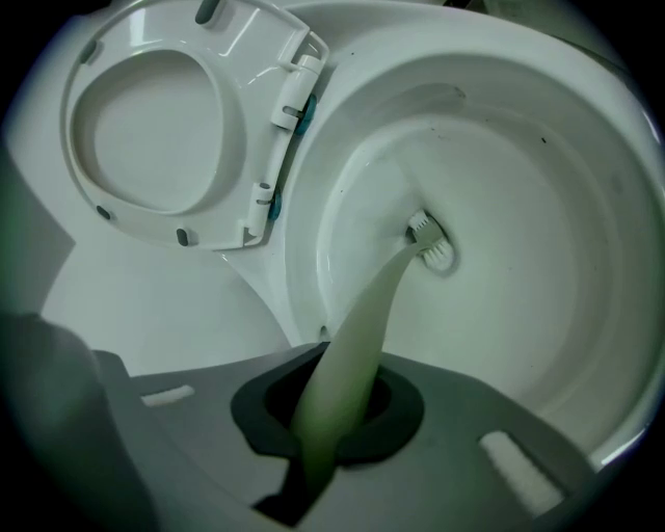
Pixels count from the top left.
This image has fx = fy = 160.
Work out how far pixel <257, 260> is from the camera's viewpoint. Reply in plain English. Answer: In camera coordinates, pixel <257, 260> has a depth of 284 mm.
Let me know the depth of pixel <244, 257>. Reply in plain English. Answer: The z-distance from the camera to pixel <244, 257> is 280 mm.
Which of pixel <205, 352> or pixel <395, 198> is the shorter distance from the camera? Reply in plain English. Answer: Depth-wise, of pixel <205, 352> and pixel <395, 198>, the nearer is pixel <395, 198>.
